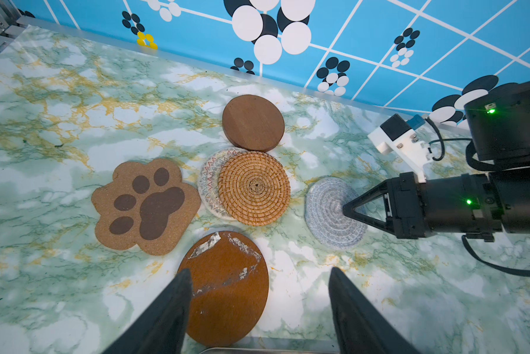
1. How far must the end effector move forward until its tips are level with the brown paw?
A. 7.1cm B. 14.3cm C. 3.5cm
B
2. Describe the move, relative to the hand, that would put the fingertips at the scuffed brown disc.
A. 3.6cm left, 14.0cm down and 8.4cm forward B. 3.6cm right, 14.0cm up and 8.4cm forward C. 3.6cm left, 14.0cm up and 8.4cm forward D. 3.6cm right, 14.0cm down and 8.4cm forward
A
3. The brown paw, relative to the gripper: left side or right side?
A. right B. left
B
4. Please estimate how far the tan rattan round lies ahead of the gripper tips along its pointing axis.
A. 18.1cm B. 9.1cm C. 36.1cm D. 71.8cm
A
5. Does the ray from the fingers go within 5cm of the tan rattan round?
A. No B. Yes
A
